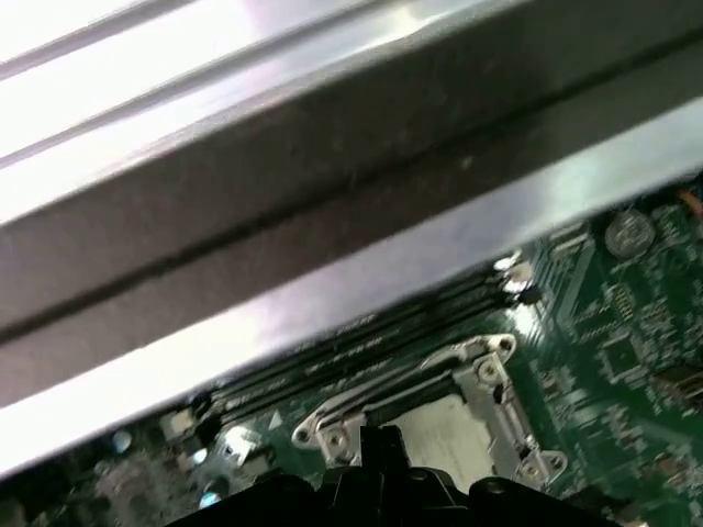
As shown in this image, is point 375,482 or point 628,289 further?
point 628,289

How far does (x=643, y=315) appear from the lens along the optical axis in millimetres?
188

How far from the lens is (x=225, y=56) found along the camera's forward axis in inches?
8.11

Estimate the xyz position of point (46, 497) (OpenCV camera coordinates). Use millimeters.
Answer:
(-120, 90, 170)

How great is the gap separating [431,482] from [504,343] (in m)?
0.096

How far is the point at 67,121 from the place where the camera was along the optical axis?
203 mm

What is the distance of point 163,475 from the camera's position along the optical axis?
7.19 inches

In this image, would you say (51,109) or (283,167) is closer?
(283,167)

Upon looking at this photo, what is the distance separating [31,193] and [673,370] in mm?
301

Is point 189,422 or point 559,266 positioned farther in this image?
point 559,266

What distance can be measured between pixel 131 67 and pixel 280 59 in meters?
0.071

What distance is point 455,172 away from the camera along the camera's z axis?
36mm

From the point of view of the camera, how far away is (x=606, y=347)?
0.188 meters

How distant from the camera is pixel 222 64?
20.6cm

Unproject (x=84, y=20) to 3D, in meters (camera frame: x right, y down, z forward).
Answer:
(-0.126, -0.118, 0.203)

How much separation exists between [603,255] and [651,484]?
0.103 m

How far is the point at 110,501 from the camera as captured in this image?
18.2cm
